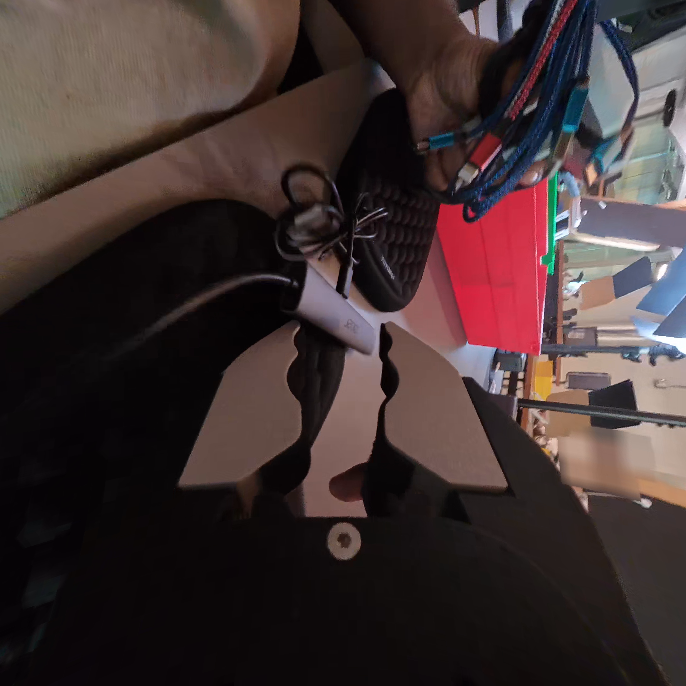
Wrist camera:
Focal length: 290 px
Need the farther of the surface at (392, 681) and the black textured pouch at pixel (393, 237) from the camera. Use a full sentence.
Comparing the black textured pouch at pixel (393, 237) and the surface at (392, 681), the more distant object is the black textured pouch at pixel (393, 237).
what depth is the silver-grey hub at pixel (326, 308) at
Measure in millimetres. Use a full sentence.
Along the camera's viewing axis, the silver-grey hub at pixel (326, 308) is 128 millimetres out.
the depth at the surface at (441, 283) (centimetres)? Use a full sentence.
Relative to the camera, the surface at (441, 283) sits at a depth of 37.9 centimetres.
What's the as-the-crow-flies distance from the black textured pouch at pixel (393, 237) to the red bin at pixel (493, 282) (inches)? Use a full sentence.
Between the black textured pouch at pixel (393, 237) and the red bin at pixel (493, 282), the distance is 8.2 inches.
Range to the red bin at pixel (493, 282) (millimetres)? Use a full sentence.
The red bin at pixel (493, 282) lies at roughly 367 millimetres from the camera.
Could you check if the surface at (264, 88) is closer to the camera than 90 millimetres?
No
